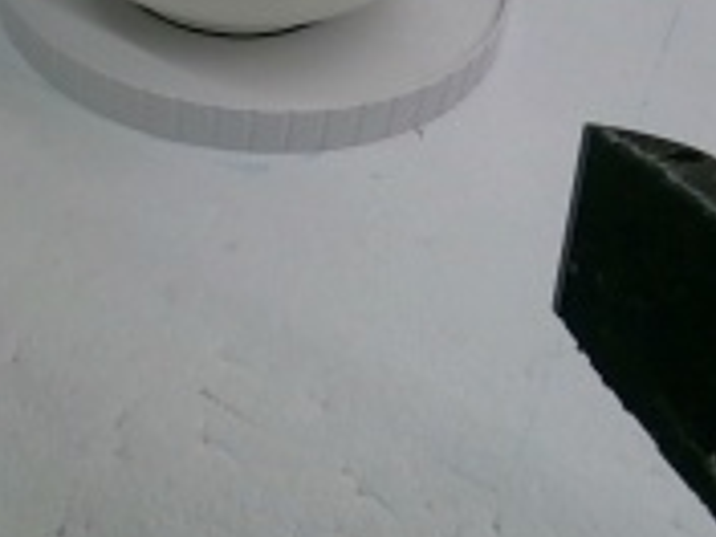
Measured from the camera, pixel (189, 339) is 0.200 m away.
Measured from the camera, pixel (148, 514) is 0.173 m away.
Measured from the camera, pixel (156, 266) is 0.211 m away.
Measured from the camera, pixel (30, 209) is 0.214 m away.
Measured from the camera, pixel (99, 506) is 0.171 m away.
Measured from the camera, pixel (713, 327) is 0.095 m away.
